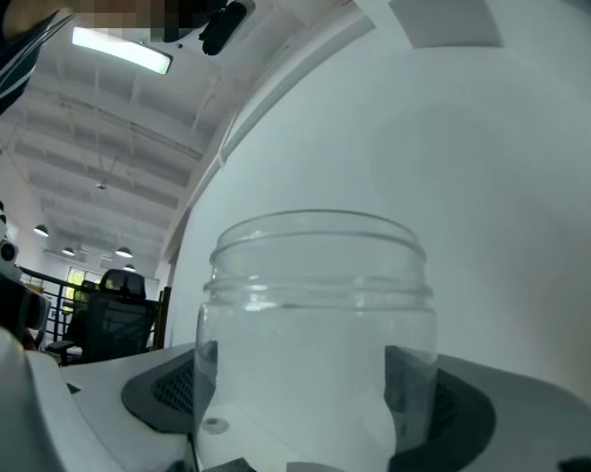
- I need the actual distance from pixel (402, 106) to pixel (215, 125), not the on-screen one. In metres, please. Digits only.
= 2.920
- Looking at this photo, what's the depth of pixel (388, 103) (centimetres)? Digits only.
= 32.3
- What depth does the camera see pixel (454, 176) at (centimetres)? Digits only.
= 19.5
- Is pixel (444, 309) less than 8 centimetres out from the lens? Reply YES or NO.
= NO
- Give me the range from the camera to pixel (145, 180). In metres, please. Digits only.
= 3.489
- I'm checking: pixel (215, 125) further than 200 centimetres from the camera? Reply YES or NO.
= YES
